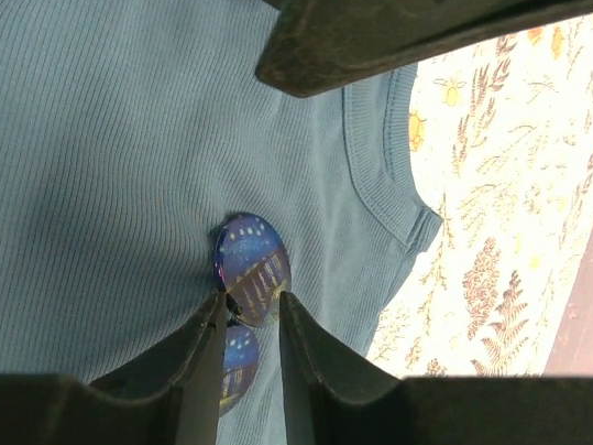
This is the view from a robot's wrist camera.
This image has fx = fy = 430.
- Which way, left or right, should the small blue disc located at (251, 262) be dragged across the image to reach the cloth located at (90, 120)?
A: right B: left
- B
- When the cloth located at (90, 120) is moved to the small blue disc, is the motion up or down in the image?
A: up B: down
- B
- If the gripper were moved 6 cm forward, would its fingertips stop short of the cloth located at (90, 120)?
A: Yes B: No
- B
